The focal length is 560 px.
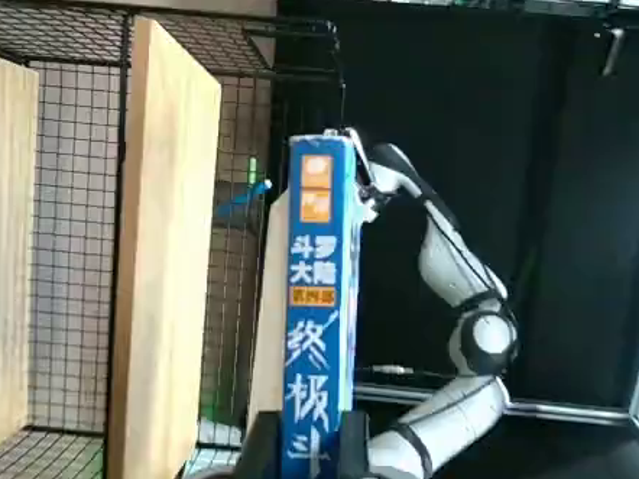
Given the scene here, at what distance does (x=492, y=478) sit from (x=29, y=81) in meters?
1.395

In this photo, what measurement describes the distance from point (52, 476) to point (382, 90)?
125.2 cm

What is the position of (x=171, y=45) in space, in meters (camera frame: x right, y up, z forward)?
(-0.082, 0.107, 0.318)

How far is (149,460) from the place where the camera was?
0.327 metres

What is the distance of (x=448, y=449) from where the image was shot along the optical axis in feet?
3.372

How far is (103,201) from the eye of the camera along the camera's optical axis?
550 millimetres

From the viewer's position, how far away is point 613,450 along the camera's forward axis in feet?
5.037

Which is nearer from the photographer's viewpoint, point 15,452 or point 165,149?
point 165,149

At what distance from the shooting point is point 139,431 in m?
0.309

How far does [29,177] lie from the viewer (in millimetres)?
443

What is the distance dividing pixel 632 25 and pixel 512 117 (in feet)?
1.180

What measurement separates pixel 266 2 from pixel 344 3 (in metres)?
0.227

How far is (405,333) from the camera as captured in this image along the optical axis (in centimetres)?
152.7

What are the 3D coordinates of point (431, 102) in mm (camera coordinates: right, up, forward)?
(294, 358, 1468)

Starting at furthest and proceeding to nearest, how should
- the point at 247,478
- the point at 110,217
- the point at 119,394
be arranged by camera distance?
the point at 110,217
the point at 119,394
the point at 247,478

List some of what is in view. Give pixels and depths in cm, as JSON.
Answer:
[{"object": "plank", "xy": [168, 238], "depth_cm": 34.1}]

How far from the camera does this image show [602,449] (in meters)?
1.541

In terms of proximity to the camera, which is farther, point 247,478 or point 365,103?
point 365,103
